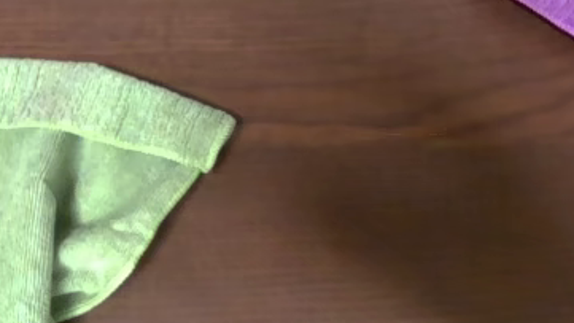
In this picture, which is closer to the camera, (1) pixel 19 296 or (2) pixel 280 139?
(1) pixel 19 296

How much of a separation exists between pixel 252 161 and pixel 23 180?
0.139m

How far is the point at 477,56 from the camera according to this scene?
15.00 inches

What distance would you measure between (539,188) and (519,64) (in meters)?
0.093

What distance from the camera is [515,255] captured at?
32.2 centimetres

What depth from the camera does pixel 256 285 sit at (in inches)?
11.83

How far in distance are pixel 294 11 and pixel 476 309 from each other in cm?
23.5

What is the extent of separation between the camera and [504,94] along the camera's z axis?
0.369 metres

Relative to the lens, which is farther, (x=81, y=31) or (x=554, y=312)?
(x=81, y=31)

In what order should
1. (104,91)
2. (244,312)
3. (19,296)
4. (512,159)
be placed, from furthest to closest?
(512,159)
(104,91)
(244,312)
(19,296)

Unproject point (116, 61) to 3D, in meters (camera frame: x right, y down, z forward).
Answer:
(-0.120, -0.070, 0.357)

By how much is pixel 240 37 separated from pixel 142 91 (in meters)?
0.088

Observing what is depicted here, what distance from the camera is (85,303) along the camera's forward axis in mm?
279

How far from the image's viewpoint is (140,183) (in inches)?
12.21

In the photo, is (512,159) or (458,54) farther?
(458,54)

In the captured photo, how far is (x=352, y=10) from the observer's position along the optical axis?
39.0 cm

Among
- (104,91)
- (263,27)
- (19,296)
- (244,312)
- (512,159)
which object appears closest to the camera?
(19,296)

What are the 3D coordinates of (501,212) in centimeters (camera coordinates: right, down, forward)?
(13.3, 3.2, 33.3)

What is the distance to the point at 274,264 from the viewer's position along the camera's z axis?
307mm

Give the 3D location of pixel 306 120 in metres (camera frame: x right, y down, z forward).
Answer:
(0.012, -0.027, 0.349)

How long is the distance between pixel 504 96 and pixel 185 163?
221 millimetres

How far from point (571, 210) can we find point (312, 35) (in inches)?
8.04

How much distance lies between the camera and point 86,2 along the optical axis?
1.234ft
